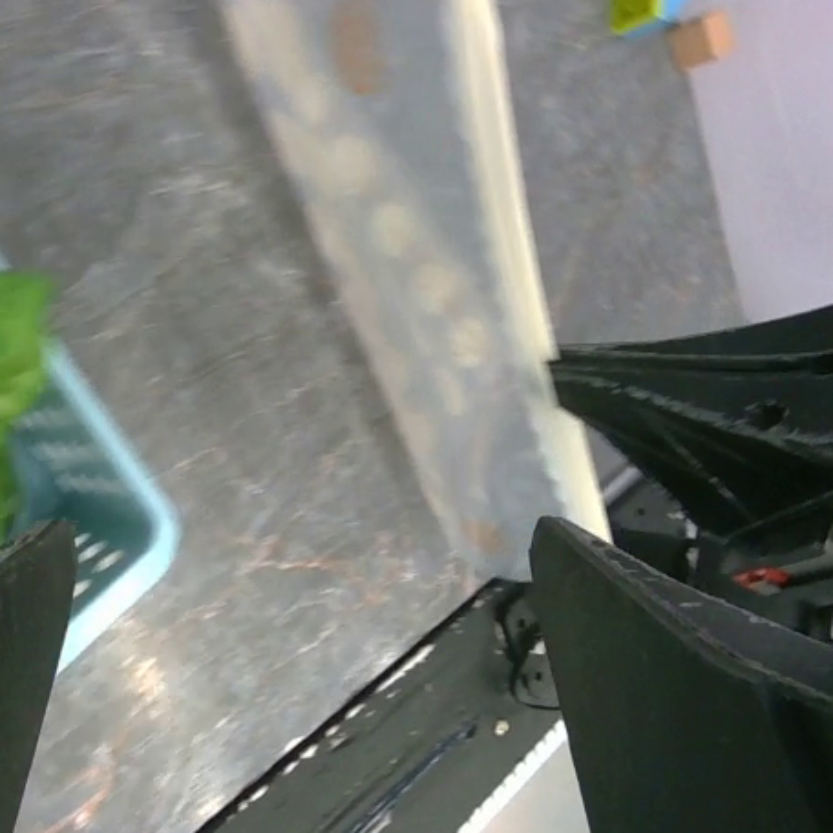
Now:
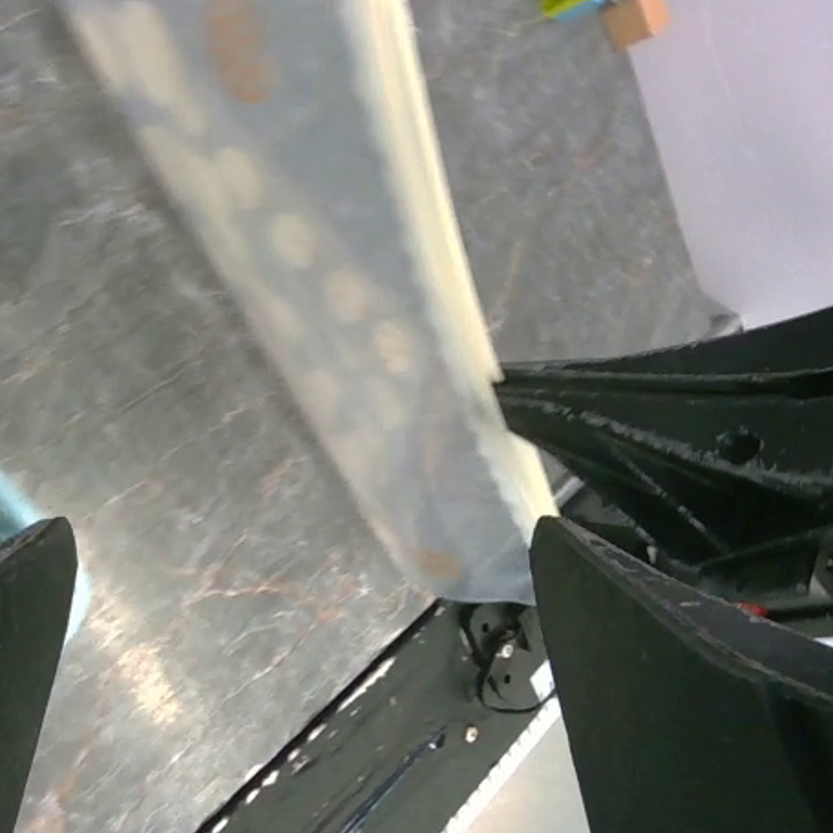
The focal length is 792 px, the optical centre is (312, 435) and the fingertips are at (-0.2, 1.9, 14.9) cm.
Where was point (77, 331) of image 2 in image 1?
[161, 297]
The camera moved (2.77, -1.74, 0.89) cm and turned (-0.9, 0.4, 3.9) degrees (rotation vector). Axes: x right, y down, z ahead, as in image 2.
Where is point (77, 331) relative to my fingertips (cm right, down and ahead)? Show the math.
Match in image 1: (161, 297)
Lens distortion: small
Without the rotation = (161, 297) rotated by (0.9, -0.4, -3.9) degrees = (145, 295)
Shift in x = 145 - 77 = 68 px
Pixels from centre = 145 - 312 = -167 px
Depth = (focal length · move right - pixels from centre · move ahead) / shift = (792 · 2.77 - (-167) · 0.89) / 68 = (2193.84 - (-148.63)) / 68 = 2342.47 / 68 = 34.4 cm
Right of the camera = (x - centre x) · depth / focal length = (77 - 312) · 34.4 / 792 = -10.2 cm
Down from the camera = (y - centre y) · depth / focal length = (331 - 435) · 34.4 / 792 = -4.5 cm
From the fingertips = (right, down, depth) - fingertips = (-10.2, -4.5, 34.4) - (-0.2, 1.9, 14.9) = (-10.0, -6.4, 19.5) cm
Between the fingers? no
